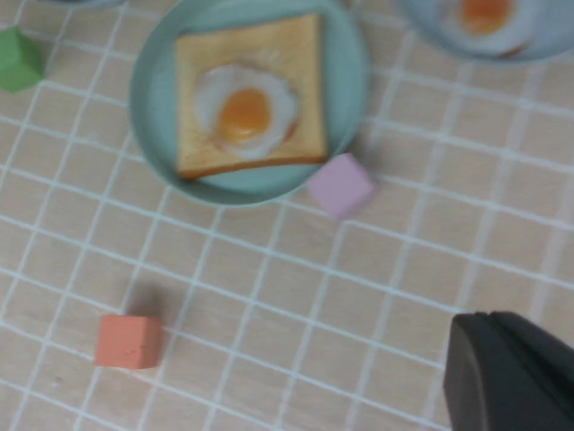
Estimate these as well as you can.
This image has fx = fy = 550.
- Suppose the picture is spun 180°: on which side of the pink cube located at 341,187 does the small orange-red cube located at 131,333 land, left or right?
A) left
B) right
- B
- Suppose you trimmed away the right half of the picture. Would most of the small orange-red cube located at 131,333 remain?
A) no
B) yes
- B
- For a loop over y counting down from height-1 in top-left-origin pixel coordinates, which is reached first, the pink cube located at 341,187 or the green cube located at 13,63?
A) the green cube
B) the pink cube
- B
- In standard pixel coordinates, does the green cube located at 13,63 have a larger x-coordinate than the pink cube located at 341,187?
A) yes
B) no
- B
